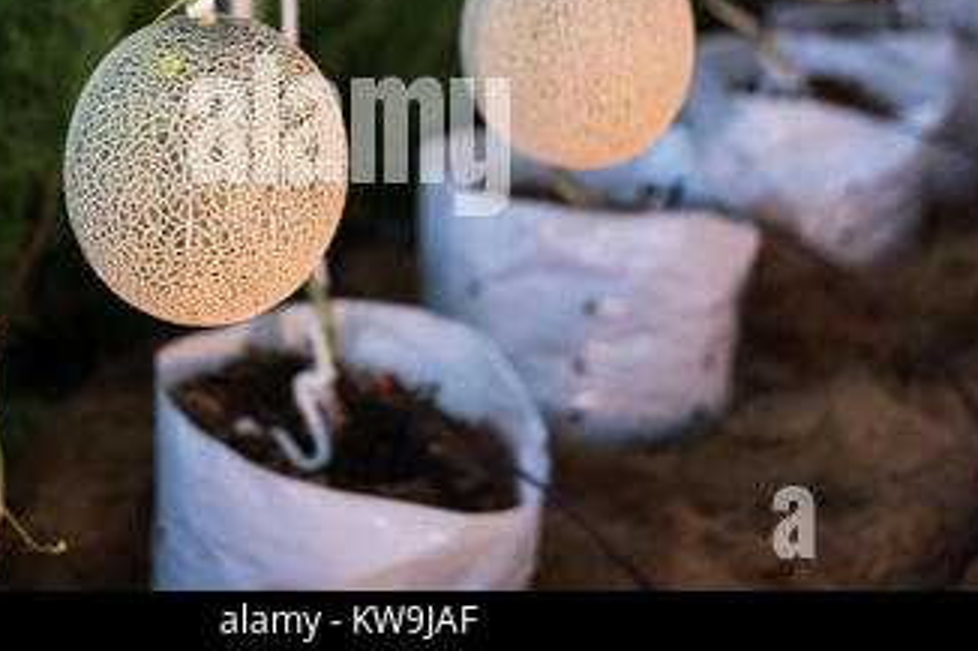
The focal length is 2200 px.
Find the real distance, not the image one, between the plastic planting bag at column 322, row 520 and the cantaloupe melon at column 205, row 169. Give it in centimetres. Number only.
36.8
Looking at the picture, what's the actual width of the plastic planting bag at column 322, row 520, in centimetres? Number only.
24.0
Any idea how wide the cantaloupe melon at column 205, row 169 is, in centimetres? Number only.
14.1
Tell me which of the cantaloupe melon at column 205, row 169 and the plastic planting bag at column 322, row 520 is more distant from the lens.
plastic planting bag
